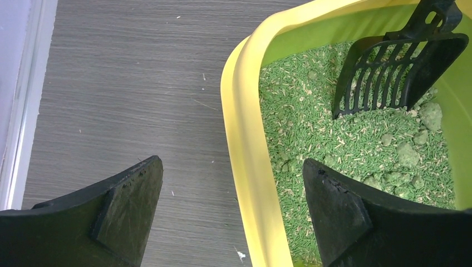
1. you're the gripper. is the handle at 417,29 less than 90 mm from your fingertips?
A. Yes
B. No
B
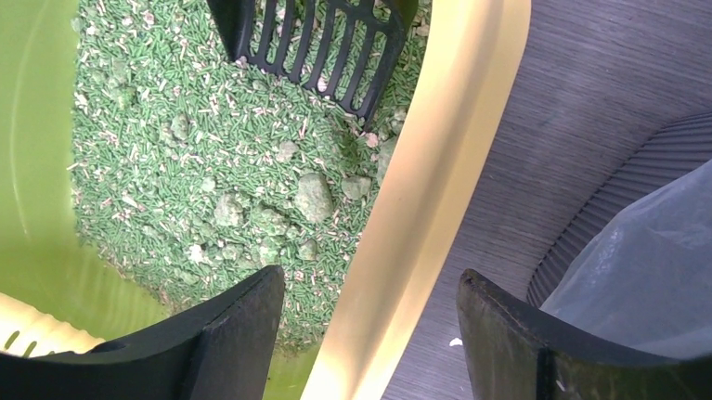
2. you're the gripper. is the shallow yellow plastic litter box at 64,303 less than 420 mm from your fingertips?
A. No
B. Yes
B
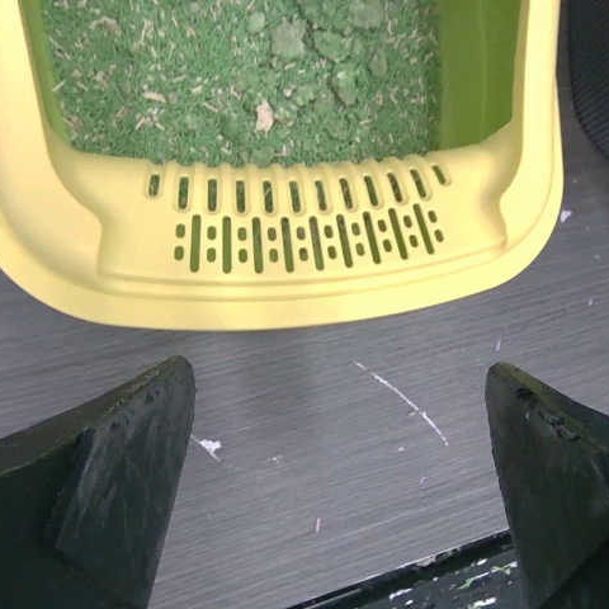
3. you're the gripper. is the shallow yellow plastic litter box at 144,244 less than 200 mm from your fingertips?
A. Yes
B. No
A
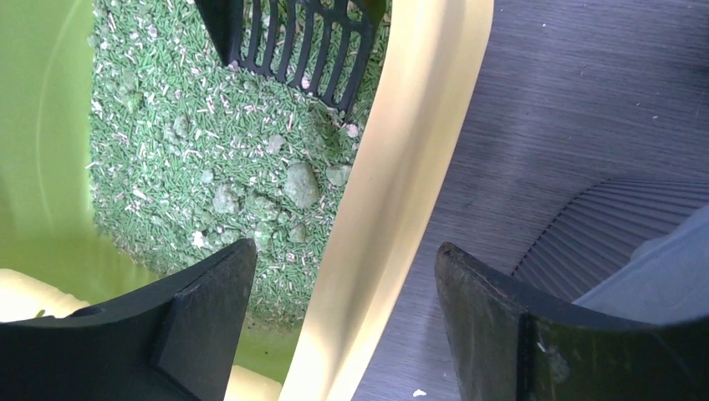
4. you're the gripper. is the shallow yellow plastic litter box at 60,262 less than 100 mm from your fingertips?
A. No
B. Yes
A
